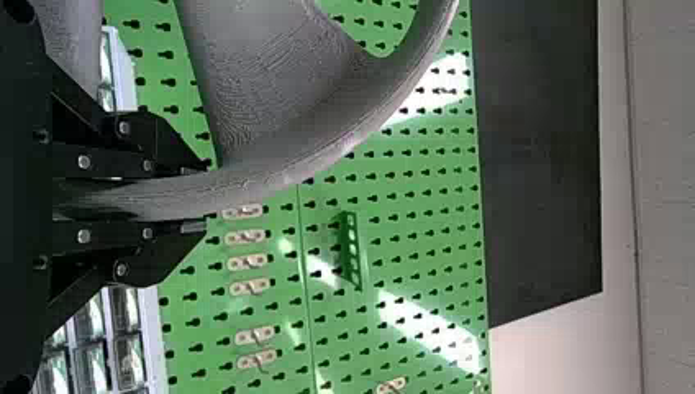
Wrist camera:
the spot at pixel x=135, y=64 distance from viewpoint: 61.5 cm.
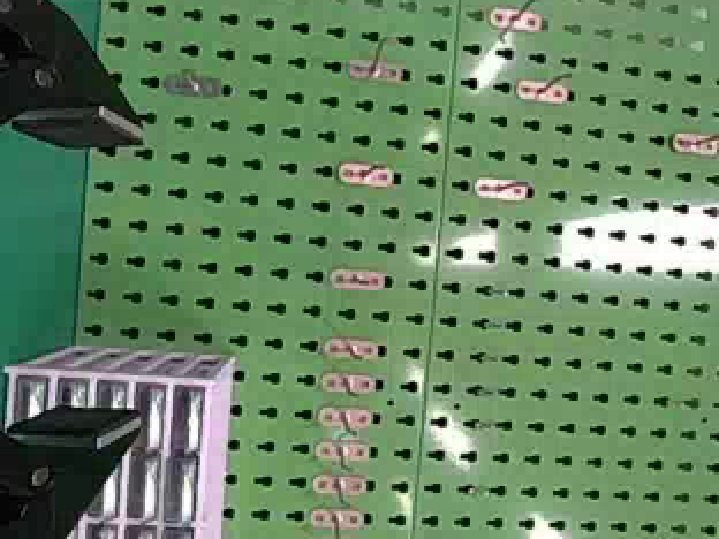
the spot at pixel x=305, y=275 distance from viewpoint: 72.3 cm.
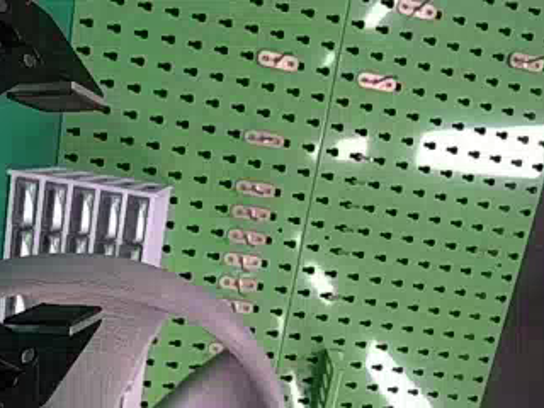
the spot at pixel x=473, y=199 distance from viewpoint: 78.1 cm.
